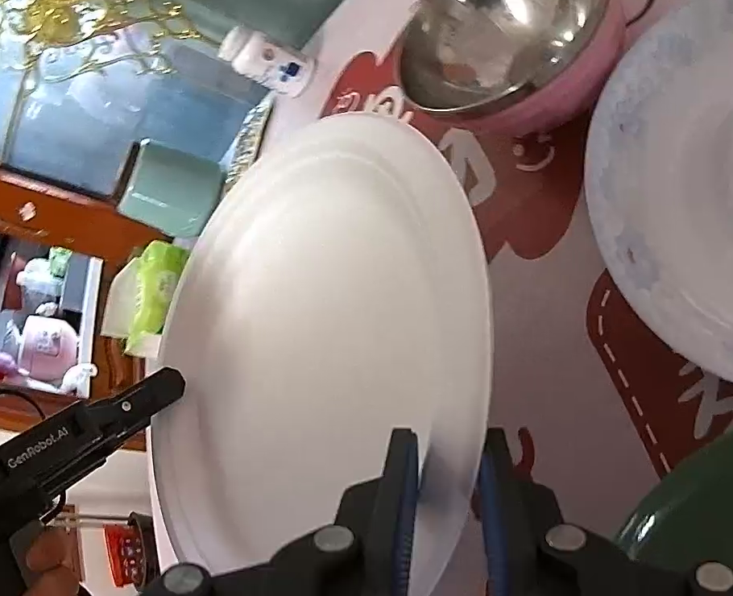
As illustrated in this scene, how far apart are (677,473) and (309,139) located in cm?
19.6

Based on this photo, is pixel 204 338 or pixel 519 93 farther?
pixel 204 338

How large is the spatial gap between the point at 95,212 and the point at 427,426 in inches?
29.12

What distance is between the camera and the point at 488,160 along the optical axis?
0.27 metres

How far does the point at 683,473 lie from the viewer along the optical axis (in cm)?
13.3

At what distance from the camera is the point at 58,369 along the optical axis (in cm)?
131.1

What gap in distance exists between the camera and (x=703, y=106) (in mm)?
164

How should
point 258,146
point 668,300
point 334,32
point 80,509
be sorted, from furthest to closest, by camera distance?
point 80,509 → point 258,146 → point 334,32 → point 668,300

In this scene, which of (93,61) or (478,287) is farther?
(93,61)

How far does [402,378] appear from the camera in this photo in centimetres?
15.1

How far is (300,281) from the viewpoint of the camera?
20.8 centimetres

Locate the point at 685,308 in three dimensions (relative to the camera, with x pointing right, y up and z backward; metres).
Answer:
(0.114, -0.003, -0.150)

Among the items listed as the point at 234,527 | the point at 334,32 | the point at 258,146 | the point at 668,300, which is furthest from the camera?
the point at 258,146

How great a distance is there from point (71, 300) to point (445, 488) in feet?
5.75

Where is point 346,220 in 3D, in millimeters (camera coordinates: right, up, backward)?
(-8, 30, -188)

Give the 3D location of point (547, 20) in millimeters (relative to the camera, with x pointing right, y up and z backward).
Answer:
(87, 145, -212)

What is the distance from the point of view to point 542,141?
0.796ft

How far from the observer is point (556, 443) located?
0.20m

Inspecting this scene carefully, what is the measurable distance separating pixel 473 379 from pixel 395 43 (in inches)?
14.39

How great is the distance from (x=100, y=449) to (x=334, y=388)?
13.2 centimetres

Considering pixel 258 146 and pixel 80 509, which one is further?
pixel 80 509

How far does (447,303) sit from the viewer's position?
124 millimetres

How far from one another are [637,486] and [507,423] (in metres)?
0.07
